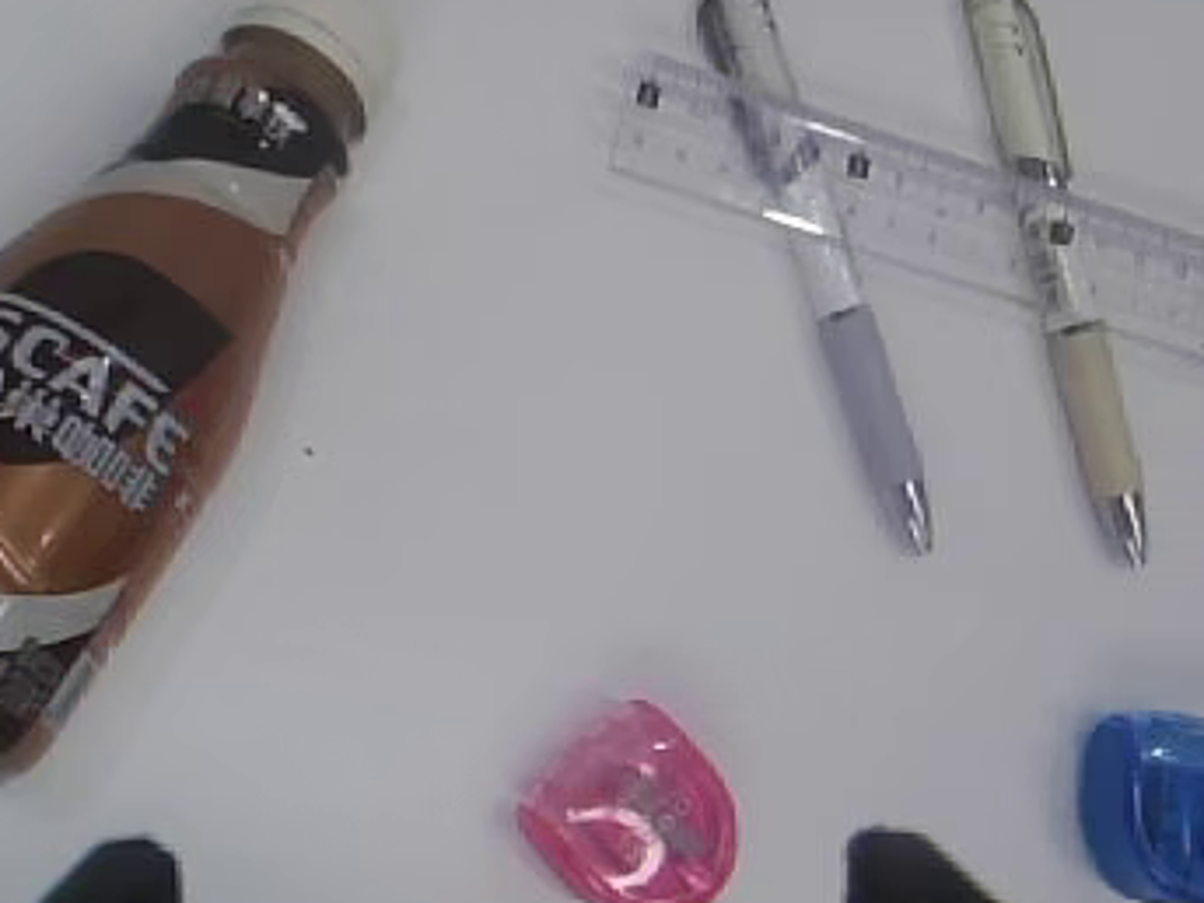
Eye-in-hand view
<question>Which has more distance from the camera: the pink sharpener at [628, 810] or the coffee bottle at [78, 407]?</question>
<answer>Looks like the pink sharpener.</answer>
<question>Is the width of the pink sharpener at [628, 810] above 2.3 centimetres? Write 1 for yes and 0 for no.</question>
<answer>1</answer>
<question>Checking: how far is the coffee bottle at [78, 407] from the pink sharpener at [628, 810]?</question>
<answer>I'd say 135 millimetres.</answer>
